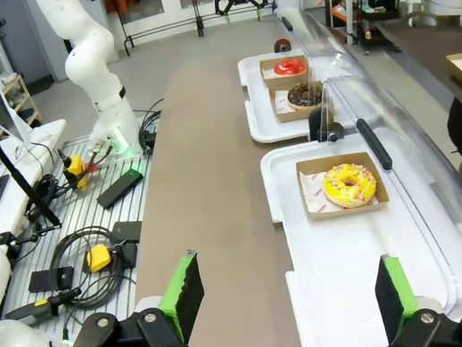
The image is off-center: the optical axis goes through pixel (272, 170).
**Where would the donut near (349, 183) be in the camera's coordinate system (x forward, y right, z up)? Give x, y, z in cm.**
57.2, 13.6, -2.2

